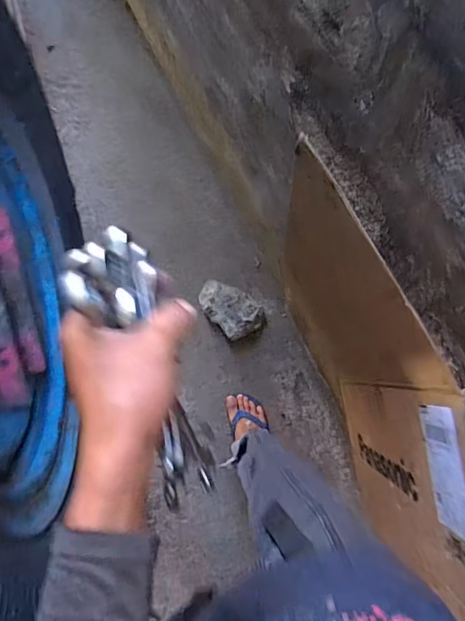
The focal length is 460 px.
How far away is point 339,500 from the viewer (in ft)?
4.116

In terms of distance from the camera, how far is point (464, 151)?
41.9cm

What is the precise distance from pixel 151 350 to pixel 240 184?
3.650 ft

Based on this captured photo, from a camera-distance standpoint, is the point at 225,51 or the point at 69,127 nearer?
the point at 225,51

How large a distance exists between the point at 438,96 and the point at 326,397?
3.318 ft

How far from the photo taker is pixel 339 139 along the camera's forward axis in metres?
0.640

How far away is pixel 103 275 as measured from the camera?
0.295 meters

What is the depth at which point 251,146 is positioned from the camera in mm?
1080

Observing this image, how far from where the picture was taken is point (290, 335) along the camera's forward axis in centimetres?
137.5

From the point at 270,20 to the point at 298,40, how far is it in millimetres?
106

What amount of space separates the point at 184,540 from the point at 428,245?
1.033 meters

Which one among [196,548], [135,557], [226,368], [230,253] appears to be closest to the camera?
[135,557]

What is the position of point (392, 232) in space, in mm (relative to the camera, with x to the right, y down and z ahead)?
(211, -103, 610)

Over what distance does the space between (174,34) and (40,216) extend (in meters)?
1.036

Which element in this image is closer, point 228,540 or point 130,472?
point 130,472

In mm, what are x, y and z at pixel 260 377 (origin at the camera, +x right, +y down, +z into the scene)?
(83, 198, 1369)

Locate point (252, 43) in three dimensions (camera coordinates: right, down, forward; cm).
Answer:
(3.6, -47.4, 82.1)

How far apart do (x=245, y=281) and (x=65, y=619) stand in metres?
1.265

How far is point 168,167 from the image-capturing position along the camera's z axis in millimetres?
1631

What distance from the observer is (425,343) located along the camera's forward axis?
50.3 cm

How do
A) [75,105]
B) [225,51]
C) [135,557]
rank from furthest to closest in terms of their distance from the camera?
[75,105] > [225,51] > [135,557]

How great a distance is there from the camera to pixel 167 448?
0.312 meters

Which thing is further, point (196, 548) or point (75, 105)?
point (75, 105)
